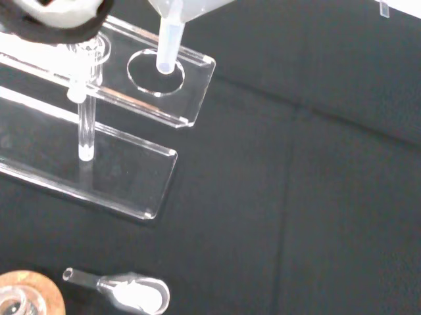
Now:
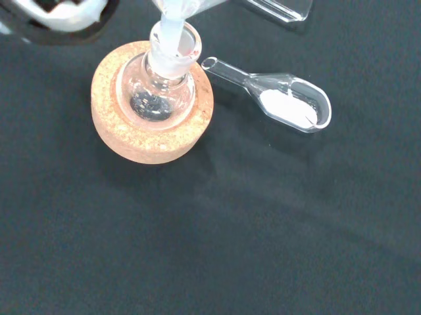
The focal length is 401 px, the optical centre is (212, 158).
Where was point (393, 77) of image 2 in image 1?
[232, 249]
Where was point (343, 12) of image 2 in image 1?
[191, 200]
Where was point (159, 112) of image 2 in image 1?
out of view
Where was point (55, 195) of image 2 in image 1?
out of view
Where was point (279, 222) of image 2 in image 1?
out of view
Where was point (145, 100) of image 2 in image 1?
out of view
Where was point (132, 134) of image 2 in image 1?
out of view
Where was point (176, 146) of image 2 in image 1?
out of view
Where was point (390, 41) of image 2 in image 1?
[231, 218]
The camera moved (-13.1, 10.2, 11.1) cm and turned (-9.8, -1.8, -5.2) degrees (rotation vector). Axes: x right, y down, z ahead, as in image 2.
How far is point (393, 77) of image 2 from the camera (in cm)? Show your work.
In image 1: (232, 249)
Lens distortion: small
Without the rotation = (232, 249) rotated by (9.8, 1.8, 5.2) degrees = (239, 181)
Shift in x = 239 - 393 = -154 px
Pixels from centre = 239 - 212 = 27 px
Depth = (focal length × move right - pixels from centre × move ahead) / shift = (401 × (-13.1) - 27 × 11.1) / (-154) = (-5253.1 - 299.7) / (-154) = -5552.8 / (-154) = 36.1 cm
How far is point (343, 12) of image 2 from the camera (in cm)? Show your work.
In image 1: (191, 200)
Lens distortion: small
Without the rotation = (191, 200) rotated by (9.8, 1.8, 5.2) degrees = (203, 130)
Shift in x = 203 - 343 = -140 px
Pixels from centre = 203 - 212 = -9 px
Depth = (focal length × move right - pixels from centre × move ahead) / shift = (401 × (-13.1) - (-9) × 11.1) / (-140) = (-5253.1 - (-99.9)) / (-140) = -5153.2 / (-140) = 36.8 cm
